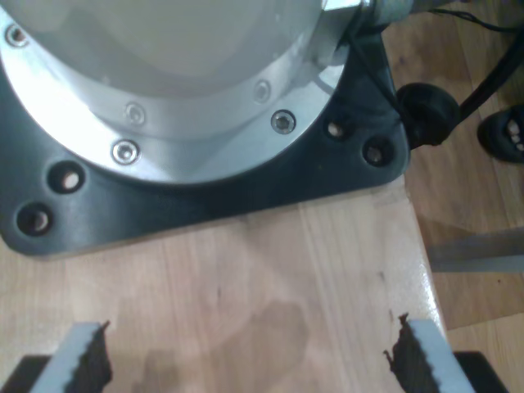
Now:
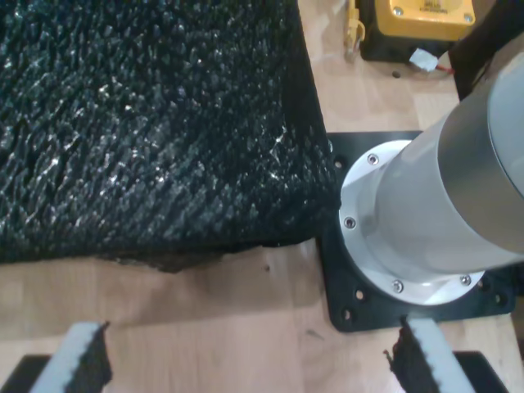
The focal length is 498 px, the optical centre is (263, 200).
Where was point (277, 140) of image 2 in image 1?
out of view
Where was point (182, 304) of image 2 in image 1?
out of view
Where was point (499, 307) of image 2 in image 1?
[378, 170]
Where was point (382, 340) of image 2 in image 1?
[123, 261]
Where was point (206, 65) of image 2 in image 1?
out of view
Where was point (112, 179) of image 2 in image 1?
out of view
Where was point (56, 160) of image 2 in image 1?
out of view
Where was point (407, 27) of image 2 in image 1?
out of view
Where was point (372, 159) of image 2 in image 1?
out of view
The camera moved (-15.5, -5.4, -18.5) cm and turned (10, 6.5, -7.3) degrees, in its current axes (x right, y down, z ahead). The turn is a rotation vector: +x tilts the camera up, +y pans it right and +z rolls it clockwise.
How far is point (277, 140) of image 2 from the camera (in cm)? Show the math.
Match in image 1: out of view, so can't triangulate
Estimated depth ≈ 26.6 cm
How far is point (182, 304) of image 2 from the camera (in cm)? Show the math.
Match in image 1: out of view, so can't triangulate
Estimated depth ≈ 32.4 cm
